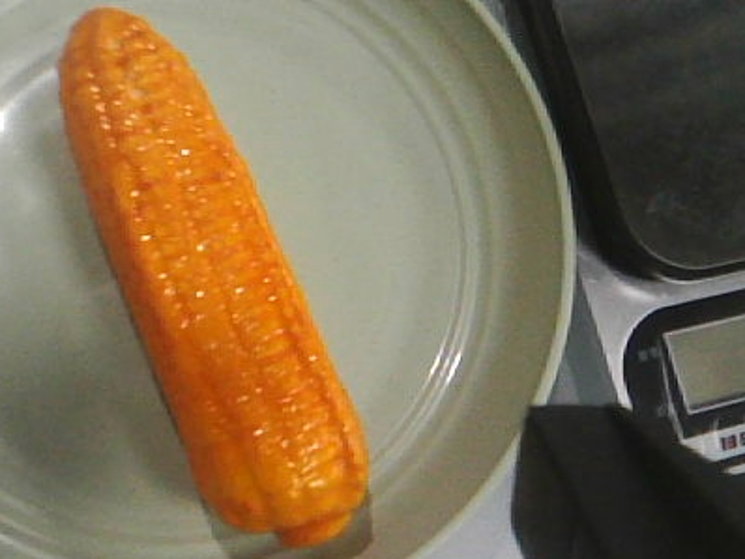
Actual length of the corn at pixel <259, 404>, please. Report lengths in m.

0.132 m

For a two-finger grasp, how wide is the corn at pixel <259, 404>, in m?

0.036 m

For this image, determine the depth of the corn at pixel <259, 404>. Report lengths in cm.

19.2 cm

